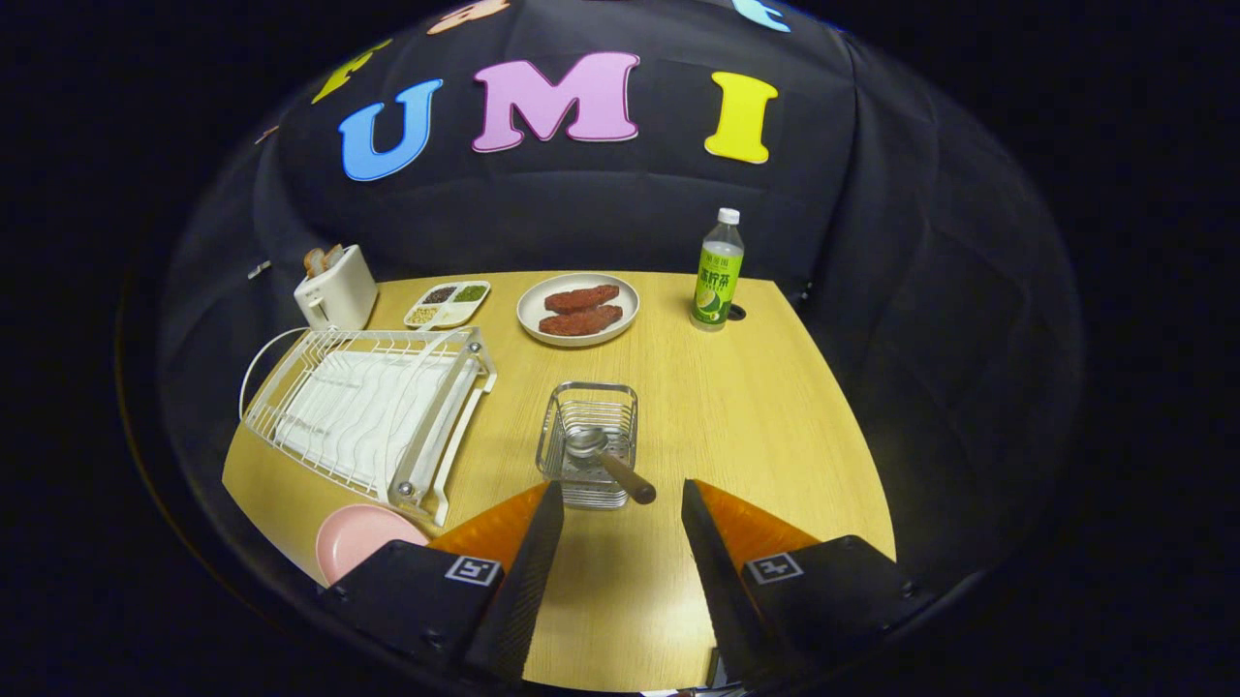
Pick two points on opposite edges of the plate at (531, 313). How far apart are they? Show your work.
True size: about 20.1 cm
Edges: (516, 309), (637, 309)
Apparent size = 637 - 516 = 121 px
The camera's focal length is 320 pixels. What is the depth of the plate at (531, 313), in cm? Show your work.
Distance = focal length * true size / apparent size = 320 * 20.1 / 121 = 53.2 cm
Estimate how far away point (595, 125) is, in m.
0.469
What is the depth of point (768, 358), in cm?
43.6
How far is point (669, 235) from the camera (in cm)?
67.2
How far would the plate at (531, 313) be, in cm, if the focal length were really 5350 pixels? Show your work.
Distance = focal length * true size / apparent size = 5350 * 20.1 / 121 = 888.7 cm
